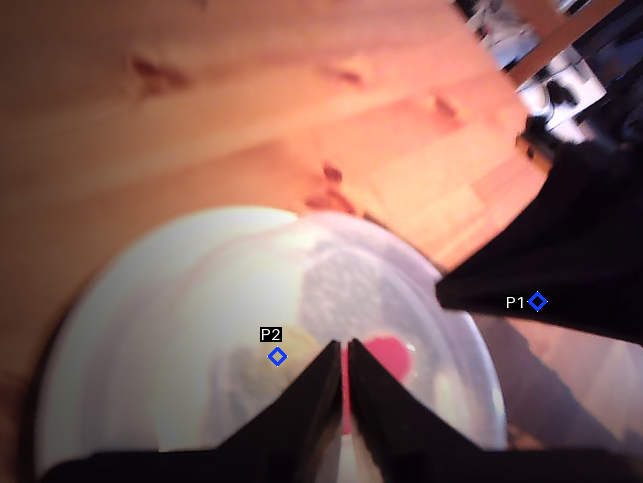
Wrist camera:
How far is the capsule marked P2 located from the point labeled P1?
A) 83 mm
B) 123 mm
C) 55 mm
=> B
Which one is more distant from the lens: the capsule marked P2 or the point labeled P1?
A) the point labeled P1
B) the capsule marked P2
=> B
